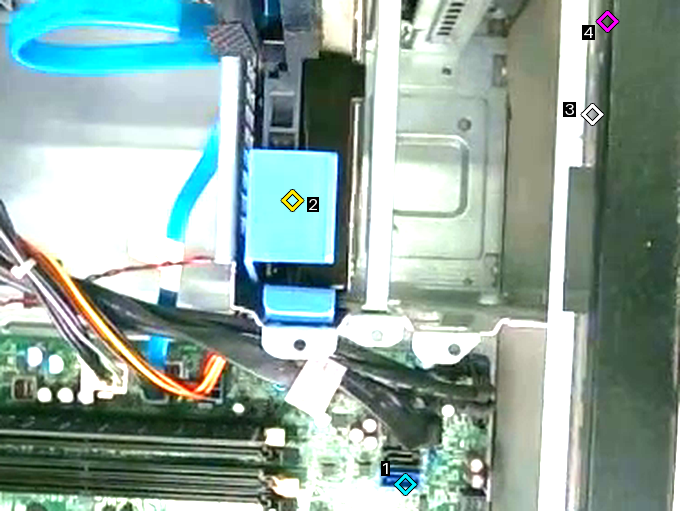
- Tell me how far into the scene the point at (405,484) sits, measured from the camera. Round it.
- Approximately 30 cm
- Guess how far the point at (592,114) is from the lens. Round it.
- Approximately 16 cm
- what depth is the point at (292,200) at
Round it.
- Approximately 17 cm
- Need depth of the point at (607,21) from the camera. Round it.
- Approximately 16 cm
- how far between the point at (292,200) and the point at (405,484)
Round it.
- Approximately 17 cm
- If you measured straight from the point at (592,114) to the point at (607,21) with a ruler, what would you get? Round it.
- Approximately 2 cm
